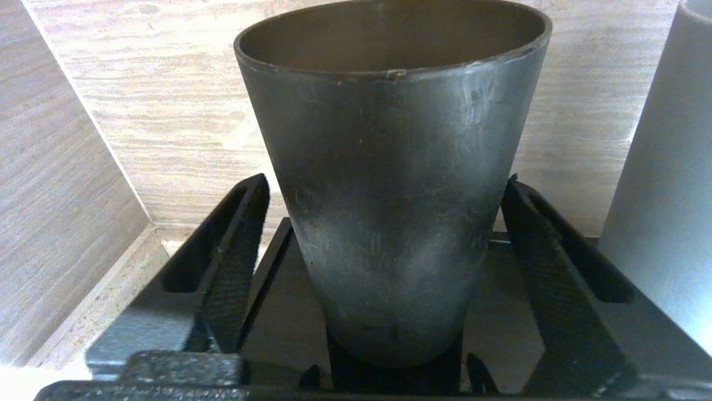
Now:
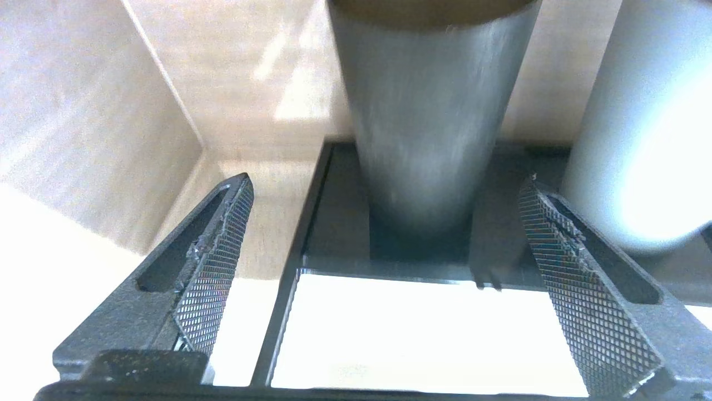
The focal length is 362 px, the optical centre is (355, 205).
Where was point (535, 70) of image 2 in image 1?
[541, 149]
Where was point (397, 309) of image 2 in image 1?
out of view
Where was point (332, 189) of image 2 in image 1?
[285, 285]
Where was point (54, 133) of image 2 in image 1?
out of view
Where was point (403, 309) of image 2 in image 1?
out of view
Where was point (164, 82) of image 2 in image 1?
[101, 146]
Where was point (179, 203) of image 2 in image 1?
[98, 292]
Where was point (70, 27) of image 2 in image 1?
out of view
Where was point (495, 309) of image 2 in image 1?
out of view
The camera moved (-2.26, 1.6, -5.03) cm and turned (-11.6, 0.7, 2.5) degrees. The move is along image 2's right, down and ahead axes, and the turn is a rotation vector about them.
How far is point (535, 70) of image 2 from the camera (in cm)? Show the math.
Match in image 1: (541, 149)
Lens distortion: small
With the camera's turn undone = (541, 149) rotated by (11.6, -0.7, -2.5) degrees = (541, 62)
Shift in y = 62 - 70 = -8 px, too small to triangulate
Depth ≈ 21.7 cm
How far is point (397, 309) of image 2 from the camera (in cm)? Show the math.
Match in image 1: out of view, so can't triangulate
Depth ≈ 19.2 cm
